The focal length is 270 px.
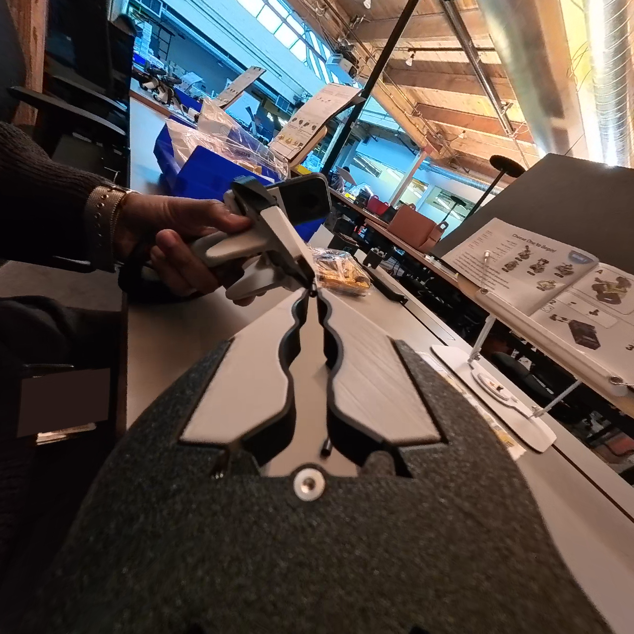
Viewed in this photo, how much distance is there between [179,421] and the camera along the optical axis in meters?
0.07

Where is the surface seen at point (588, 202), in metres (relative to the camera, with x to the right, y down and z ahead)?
(0.442, -0.185, 0.432)

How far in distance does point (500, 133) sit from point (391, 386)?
6849 millimetres

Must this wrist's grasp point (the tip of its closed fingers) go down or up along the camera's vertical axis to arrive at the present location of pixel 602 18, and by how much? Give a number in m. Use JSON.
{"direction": "up", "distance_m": 2.080}

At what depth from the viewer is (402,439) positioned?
64 millimetres

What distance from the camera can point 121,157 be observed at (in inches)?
33.43

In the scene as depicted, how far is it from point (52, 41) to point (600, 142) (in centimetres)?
483.9

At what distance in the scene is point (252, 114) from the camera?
15.675 feet

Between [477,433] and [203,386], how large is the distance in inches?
2.93

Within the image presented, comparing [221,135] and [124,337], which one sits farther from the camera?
[221,135]

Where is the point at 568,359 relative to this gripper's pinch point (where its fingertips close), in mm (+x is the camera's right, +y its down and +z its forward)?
(338, 71, 206)

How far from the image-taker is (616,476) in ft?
1.56

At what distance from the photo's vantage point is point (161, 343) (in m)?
0.20

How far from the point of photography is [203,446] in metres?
0.06

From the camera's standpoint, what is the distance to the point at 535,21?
7.657 ft

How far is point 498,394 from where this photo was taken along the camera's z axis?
1.547ft

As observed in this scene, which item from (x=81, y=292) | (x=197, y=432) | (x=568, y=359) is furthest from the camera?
(x=81, y=292)

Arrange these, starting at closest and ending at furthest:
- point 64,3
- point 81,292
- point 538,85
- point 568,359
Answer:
point 568,359 < point 81,292 < point 64,3 < point 538,85

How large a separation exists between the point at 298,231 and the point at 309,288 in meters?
0.43

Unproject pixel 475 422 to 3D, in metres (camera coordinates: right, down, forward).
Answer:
(0.041, 0.027, 0.068)

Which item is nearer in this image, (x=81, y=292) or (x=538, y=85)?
(x=81, y=292)

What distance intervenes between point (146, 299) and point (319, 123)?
130.6cm

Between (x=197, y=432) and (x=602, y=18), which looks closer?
(x=197, y=432)

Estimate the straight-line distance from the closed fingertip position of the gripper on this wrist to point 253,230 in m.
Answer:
0.07

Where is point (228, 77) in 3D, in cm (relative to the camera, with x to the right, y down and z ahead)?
(-159.2, -432.9, 481.3)

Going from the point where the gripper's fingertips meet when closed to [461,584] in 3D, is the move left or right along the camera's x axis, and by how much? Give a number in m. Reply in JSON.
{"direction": "right", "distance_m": 0.022}

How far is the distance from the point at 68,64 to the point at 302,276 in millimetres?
2275
